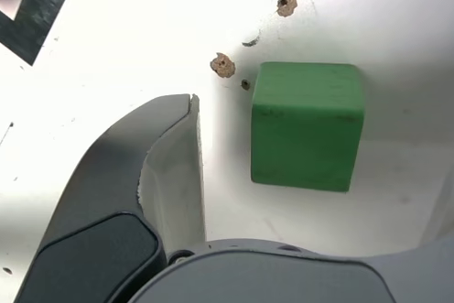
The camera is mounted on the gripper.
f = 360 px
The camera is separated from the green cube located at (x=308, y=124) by 13.2cm.
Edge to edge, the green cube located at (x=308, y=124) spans 4.0cm.
